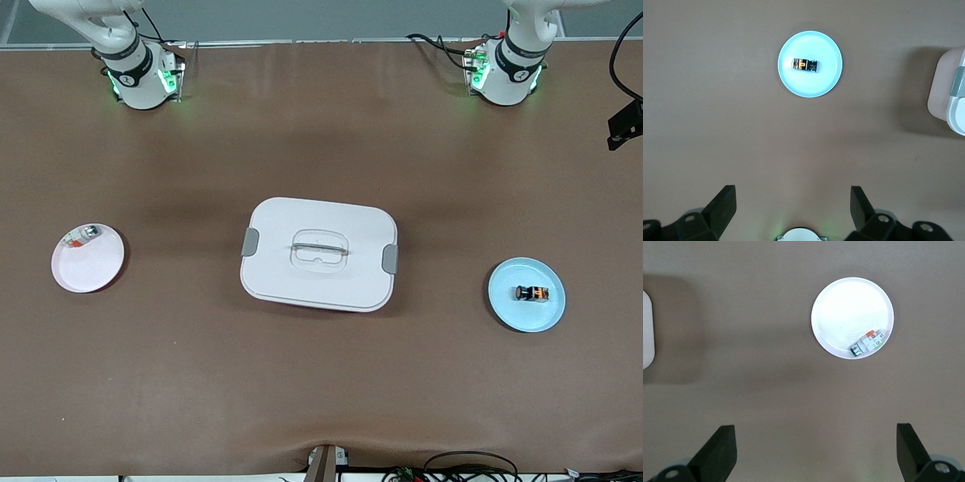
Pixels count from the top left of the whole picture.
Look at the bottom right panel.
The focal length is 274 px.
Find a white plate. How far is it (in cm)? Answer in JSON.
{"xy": [852, 317], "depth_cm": 62.1}
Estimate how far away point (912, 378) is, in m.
0.65
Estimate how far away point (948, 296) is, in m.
0.62
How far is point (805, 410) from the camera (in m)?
0.66
